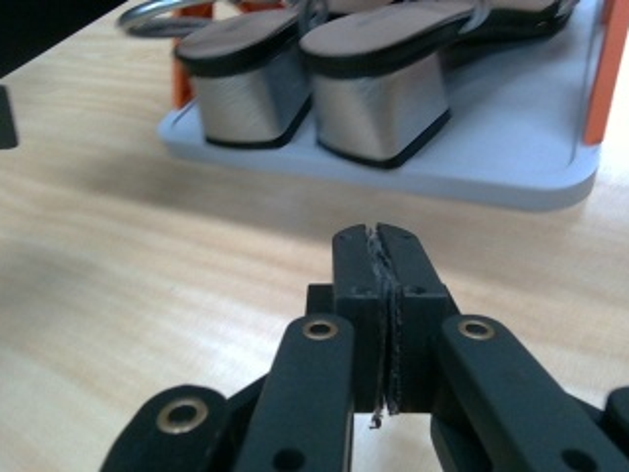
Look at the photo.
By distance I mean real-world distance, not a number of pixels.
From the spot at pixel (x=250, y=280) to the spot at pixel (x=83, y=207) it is 13.0 centimeters.
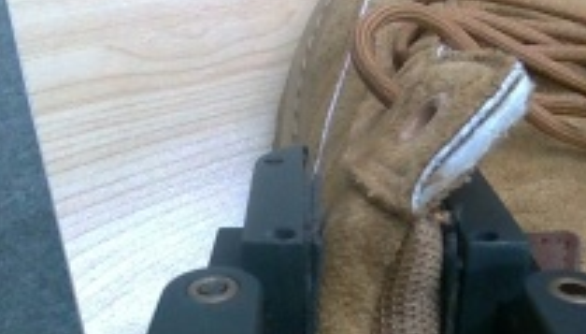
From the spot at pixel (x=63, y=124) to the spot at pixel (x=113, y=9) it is 5.3 centimeters.
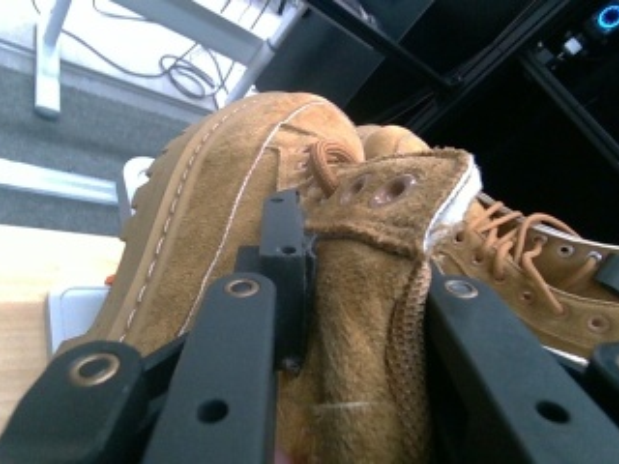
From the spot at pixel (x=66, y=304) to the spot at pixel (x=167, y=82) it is 165.9 centimeters.
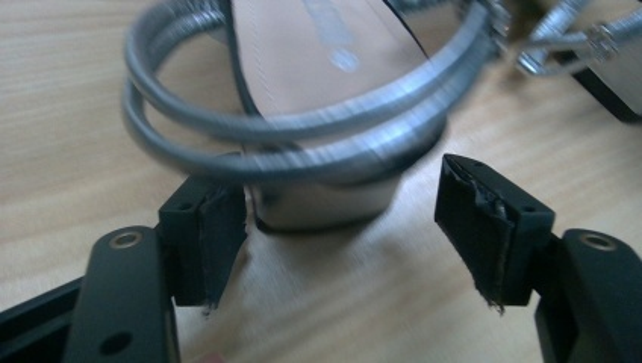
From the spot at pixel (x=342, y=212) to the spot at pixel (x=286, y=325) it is 3.9 centimeters.
